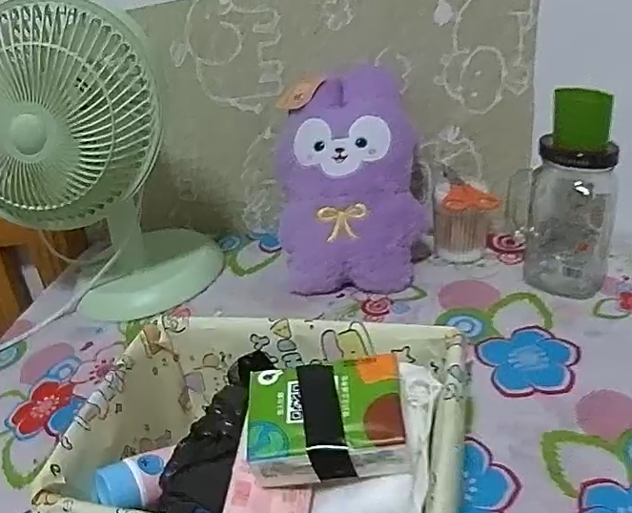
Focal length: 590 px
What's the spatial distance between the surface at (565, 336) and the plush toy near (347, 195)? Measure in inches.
9.0 inches.
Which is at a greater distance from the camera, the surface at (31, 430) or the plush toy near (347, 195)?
The plush toy near (347, 195).
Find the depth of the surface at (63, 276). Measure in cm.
68.3 centimeters.
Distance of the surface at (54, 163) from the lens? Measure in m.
0.454 meters.
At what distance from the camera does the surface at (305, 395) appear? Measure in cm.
26.2 centimeters.
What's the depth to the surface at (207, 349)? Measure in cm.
36.0 centimeters.
